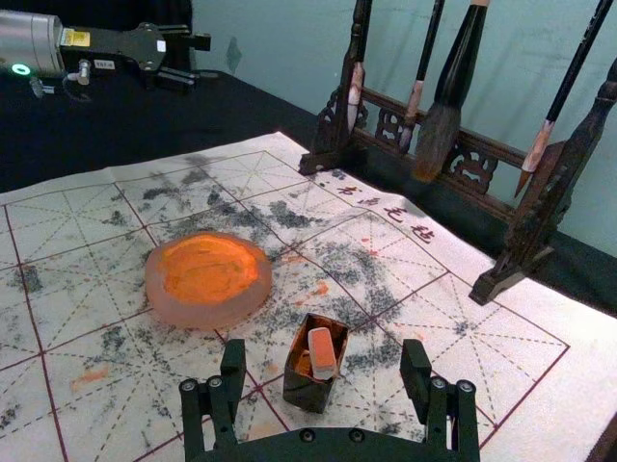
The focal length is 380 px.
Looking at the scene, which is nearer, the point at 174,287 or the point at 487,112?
the point at 174,287

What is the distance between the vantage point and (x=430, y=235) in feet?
1.208

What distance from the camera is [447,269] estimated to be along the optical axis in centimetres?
33.1

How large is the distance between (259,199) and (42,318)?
221 millimetres

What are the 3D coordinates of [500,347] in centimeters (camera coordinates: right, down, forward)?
(13.6, 8.2, 26.4)

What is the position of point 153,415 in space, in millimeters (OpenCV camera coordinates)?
(-84, 102, 208)

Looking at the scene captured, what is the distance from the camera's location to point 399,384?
0.778 ft

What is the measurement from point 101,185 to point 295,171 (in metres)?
0.218

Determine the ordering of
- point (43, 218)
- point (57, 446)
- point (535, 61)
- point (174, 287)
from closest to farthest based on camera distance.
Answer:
1. point (57, 446)
2. point (174, 287)
3. point (43, 218)
4. point (535, 61)

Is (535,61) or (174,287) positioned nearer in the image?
(174,287)

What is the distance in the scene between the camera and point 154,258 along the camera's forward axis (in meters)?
0.298

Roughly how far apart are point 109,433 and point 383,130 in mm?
357

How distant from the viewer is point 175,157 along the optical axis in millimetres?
478

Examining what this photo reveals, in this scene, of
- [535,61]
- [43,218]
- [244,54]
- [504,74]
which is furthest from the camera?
[244,54]

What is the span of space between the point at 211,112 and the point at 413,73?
12.86 inches

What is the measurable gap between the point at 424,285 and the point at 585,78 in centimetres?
25.4

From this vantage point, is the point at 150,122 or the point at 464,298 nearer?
the point at 464,298

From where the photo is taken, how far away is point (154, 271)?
284mm

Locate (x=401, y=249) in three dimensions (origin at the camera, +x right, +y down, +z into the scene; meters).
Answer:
(0.086, 0.017, 0.344)

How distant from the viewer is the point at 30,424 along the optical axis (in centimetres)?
19.9

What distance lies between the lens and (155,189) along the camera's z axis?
411 millimetres

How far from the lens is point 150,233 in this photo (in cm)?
34.3
